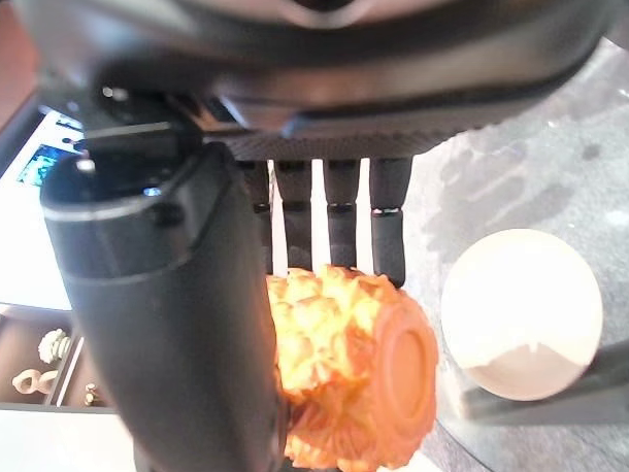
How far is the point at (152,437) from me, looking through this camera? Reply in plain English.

The camera is 6.3 centimeters from the point at (152,437).

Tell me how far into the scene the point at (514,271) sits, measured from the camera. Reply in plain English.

34.4 centimeters.

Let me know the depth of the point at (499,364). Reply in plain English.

Maybe 34.2 centimeters.

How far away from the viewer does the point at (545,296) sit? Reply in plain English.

I'd say 31.4 centimeters.

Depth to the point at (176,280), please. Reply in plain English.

About 5.1 centimeters.

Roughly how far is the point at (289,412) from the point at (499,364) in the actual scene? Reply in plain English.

I get 33.5 centimeters.

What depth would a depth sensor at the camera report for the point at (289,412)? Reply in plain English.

Roughly 9.5 centimeters from the viewpoint.

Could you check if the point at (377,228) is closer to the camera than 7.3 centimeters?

No

